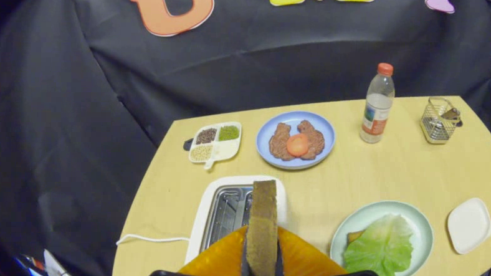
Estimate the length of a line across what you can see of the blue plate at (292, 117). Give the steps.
Actual span ~ 21.0 cm
Opposite edges: (256, 140), (334, 140)
Span in the image = 334 - 256 = 78 px
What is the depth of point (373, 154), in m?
0.461
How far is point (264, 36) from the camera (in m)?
0.597
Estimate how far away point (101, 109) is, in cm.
60.2
